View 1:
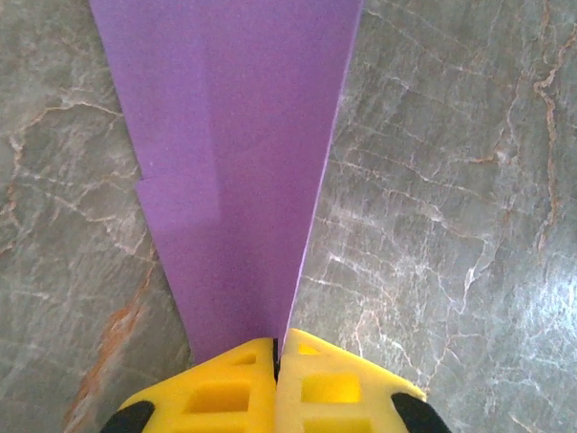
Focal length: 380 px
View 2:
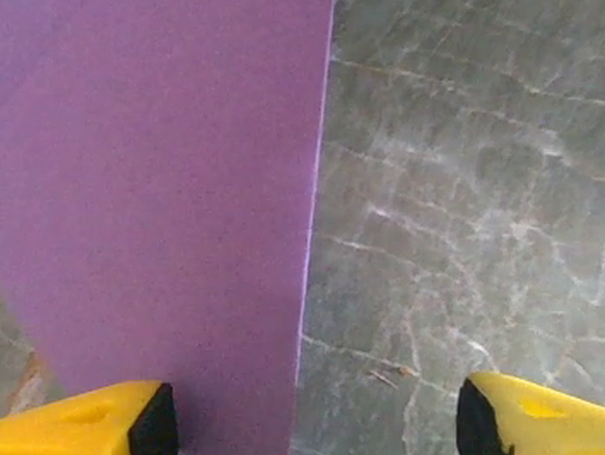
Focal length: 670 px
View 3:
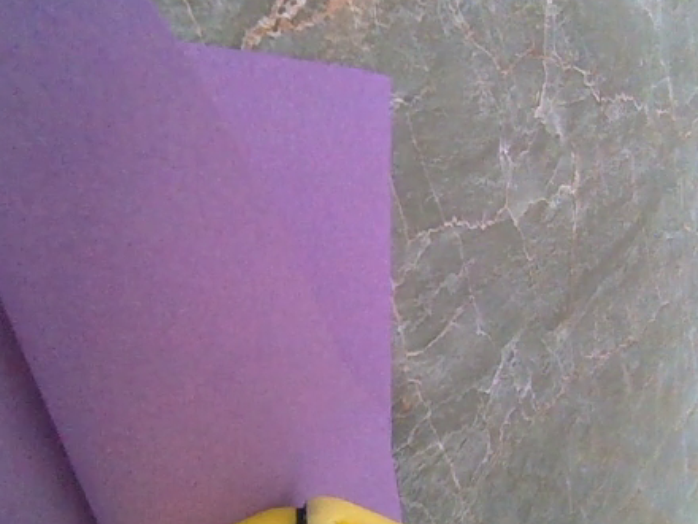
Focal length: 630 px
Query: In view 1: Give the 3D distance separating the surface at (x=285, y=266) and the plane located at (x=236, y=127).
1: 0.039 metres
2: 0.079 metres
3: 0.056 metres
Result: 1
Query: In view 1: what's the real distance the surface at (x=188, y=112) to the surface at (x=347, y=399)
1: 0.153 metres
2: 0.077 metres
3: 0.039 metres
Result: 2
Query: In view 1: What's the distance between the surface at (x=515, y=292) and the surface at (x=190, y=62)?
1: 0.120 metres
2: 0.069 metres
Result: 1
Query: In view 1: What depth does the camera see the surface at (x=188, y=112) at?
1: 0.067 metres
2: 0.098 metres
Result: 2
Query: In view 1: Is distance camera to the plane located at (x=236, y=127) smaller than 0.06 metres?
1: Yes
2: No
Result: 2
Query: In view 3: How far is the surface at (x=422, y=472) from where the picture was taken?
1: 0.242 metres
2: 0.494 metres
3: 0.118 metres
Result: 3
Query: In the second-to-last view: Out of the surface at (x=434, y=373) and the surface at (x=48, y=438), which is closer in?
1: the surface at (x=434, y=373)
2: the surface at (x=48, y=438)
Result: 2
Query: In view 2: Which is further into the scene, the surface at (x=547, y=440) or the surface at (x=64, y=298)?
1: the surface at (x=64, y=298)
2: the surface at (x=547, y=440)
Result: 1
